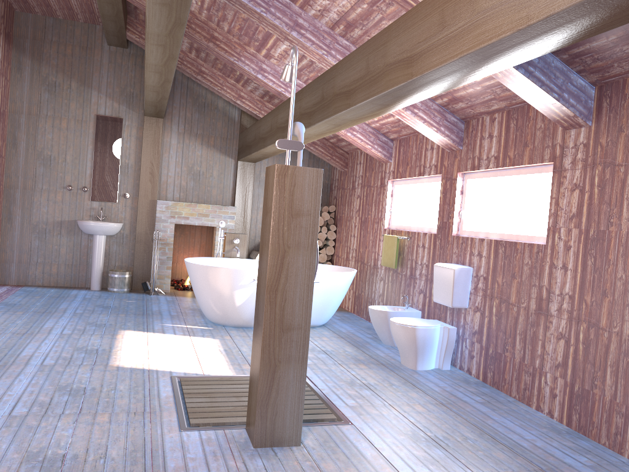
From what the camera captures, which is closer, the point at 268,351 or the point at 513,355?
the point at 268,351

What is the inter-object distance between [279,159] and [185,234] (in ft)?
7.03

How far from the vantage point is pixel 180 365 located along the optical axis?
4.20 meters

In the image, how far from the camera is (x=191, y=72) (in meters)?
7.24

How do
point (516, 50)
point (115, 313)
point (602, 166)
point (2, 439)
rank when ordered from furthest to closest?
point (115, 313) → point (602, 166) → point (2, 439) → point (516, 50)

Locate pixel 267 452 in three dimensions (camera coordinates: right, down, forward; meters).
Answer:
(-0.24, 1.11, 2.80)

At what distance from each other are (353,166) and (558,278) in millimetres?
4323

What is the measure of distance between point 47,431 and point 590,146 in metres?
3.61

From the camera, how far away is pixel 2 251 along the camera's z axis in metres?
7.30

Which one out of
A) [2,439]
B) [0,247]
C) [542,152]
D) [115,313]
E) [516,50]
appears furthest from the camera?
[0,247]

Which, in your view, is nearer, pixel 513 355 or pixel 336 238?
pixel 513 355

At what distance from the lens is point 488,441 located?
3.18m

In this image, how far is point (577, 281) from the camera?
140 inches

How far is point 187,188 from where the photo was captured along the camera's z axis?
797 centimetres

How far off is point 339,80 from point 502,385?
261cm

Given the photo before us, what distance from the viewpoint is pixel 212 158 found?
806 cm

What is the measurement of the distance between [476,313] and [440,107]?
1.85 m

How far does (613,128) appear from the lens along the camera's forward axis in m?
3.35

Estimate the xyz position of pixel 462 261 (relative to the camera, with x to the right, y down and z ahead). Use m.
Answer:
(1.32, 0.23, 4.85)

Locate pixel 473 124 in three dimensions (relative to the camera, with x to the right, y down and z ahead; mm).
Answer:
(1411, -990, 4839)

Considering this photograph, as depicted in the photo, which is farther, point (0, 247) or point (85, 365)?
point (0, 247)

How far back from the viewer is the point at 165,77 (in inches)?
208

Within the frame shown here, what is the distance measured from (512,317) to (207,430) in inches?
95.5
